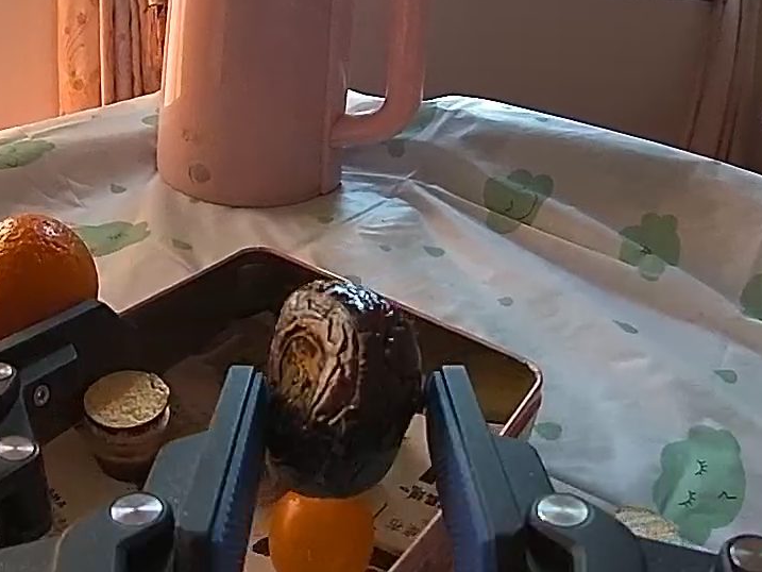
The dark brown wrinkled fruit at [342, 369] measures 3 centimetres across.
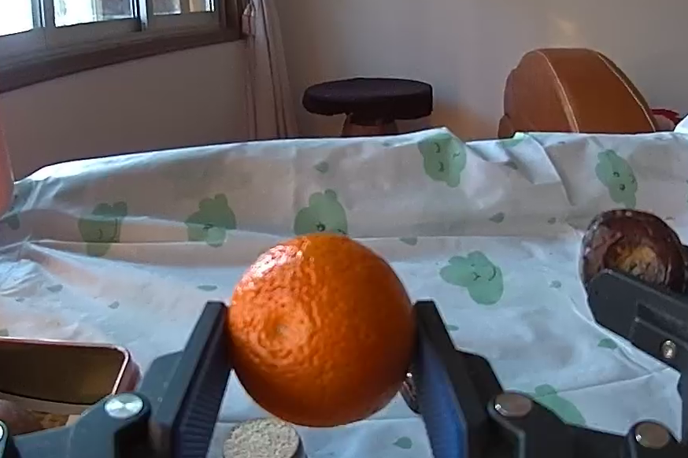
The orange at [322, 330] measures 4 centimetres across.
